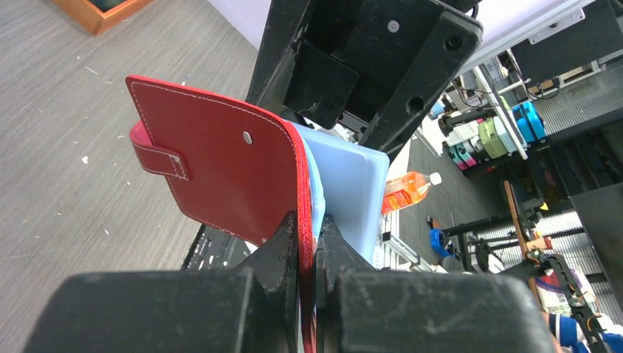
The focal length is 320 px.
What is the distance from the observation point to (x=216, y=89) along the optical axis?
673 millimetres

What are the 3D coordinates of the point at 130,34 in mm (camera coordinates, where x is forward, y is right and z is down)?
(567, -326, -259)

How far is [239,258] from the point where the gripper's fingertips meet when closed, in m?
0.446

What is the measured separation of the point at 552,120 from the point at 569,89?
1.467 ft

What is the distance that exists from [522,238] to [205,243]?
9.416 ft

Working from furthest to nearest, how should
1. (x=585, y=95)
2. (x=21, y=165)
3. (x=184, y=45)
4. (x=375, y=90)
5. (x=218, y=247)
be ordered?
(x=585, y=95), (x=184, y=45), (x=218, y=247), (x=21, y=165), (x=375, y=90)

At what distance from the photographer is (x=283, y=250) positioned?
0.306 ft

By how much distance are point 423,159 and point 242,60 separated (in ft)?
3.850

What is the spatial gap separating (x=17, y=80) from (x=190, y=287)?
55.5cm

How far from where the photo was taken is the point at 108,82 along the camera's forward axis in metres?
0.504

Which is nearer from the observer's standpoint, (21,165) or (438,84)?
(438,84)

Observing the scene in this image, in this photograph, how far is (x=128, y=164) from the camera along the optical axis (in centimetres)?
48.2

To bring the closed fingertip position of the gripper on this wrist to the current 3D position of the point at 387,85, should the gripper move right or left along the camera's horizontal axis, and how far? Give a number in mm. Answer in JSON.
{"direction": "right", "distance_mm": 44}

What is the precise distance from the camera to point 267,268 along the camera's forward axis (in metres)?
0.079

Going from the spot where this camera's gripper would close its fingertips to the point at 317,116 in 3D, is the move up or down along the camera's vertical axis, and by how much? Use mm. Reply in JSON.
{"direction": "up", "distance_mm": 56}

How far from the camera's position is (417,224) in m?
3.154

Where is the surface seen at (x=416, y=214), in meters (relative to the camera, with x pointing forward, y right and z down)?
(3.234, 1.071, 0.365)

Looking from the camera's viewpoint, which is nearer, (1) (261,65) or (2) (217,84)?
(1) (261,65)

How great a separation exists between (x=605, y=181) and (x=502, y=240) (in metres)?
1.932

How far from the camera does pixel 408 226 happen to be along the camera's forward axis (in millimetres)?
2988

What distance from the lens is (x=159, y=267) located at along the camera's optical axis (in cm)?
46.0

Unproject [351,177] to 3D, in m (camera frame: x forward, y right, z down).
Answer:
(0.124, 0.016, 0.000)

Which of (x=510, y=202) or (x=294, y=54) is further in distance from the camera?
(x=510, y=202)

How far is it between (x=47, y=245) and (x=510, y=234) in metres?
4.056

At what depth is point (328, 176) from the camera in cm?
12.7

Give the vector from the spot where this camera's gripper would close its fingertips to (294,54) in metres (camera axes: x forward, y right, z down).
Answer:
(0.019, -0.006, -0.084)

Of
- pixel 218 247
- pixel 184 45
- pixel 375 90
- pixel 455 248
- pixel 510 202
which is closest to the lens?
pixel 375 90
